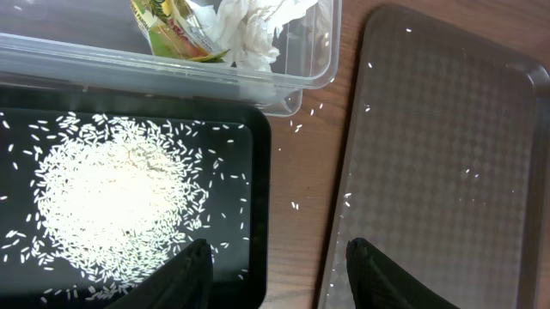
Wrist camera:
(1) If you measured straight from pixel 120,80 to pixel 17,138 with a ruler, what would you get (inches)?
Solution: 4.3 inches
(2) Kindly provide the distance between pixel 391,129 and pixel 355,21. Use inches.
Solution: 5.3 inches
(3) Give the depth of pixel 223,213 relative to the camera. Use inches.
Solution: 10.9 inches
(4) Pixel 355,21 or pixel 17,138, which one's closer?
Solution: pixel 17,138
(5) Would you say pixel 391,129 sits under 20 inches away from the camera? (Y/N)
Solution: Y
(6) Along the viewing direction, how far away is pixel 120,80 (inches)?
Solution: 8.6 inches
